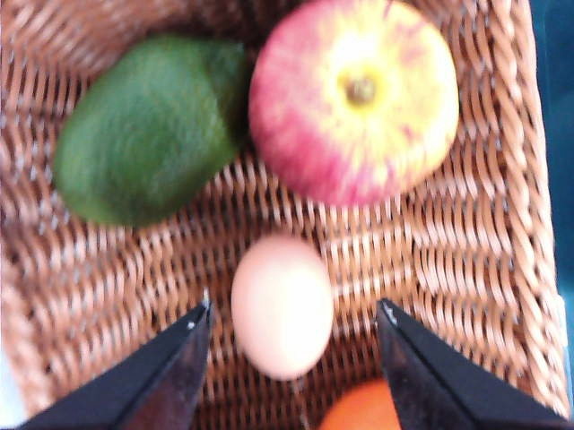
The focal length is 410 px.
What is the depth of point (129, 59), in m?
0.131
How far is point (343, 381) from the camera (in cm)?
20.4
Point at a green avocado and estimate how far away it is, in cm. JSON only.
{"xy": [158, 124], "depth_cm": 13.0}
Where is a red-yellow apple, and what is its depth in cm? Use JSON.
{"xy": [353, 93], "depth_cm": 11.4}
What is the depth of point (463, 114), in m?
0.149
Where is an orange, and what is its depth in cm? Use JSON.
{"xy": [365, 408], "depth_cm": 17.2}
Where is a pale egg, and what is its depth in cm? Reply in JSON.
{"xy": [282, 295], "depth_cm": 15.6}
